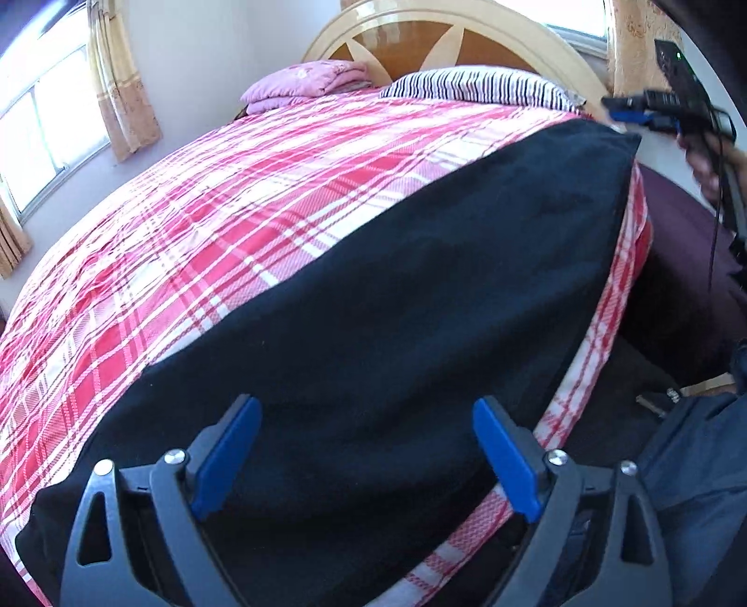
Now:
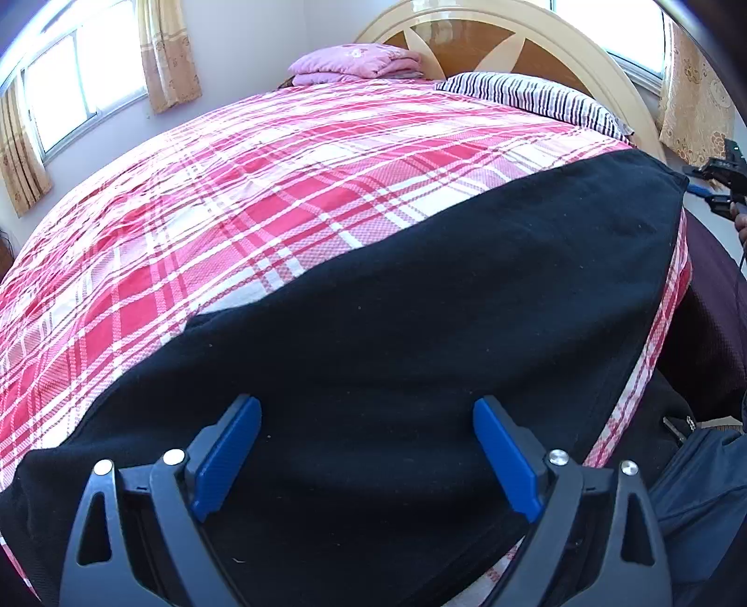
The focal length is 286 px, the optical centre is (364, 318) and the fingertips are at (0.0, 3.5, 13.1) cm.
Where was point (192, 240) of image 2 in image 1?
[149, 296]
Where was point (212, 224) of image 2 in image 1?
[164, 279]
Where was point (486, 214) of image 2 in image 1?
[393, 227]
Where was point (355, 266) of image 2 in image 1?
[274, 301]
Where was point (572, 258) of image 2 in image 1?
[490, 256]
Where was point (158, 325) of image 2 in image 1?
[126, 377]
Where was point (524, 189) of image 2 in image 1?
[439, 191]
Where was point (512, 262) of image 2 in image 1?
[414, 273]
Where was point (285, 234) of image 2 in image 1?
[218, 282]
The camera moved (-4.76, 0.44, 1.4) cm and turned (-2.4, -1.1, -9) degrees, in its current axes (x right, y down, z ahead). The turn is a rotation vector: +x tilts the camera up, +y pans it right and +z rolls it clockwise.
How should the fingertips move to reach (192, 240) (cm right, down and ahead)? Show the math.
In image 1: (149, 296)
Lens distortion: too large to triangulate
Estimated depth ≈ 19.5 cm
Right of the camera ≈ -13.9 cm
Down from the camera ≈ -6.3 cm
Offset = (right, down, depth) - fingertips = (-13.9, -6.3, 19.5) - (0.0, 3.5, 13.1) = (-13.9, -9.8, 6.4) cm
Is that point where the fingertips would close? no
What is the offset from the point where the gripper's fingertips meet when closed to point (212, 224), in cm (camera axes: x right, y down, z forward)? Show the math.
In image 1: (164, 279)
Lens distortion: too large to triangulate
Estimated depth ≈ 20.7 cm
Right of the camera ≈ -12.8 cm
Down from the camera ≈ -7.9 cm
Offset = (right, down, depth) - fingertips = (-12.8, -7.9, 20.7) - (0.0, 3.5, 13.1) = (-12.8, -11.4, 7.6) cm
Is that point where the fingertips would close? no
